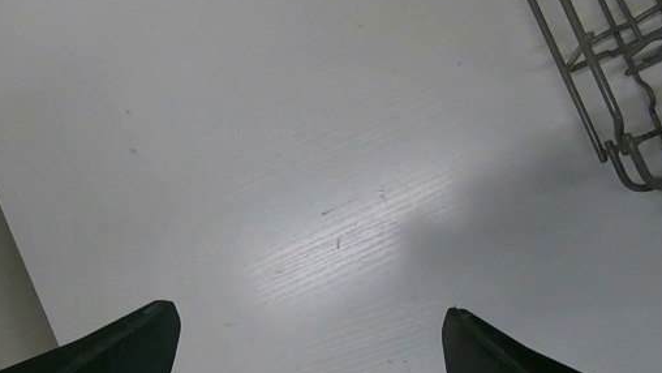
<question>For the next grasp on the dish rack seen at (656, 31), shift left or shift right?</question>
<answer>right</answer>
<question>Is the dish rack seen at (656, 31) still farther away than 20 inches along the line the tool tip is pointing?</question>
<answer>no</answer>
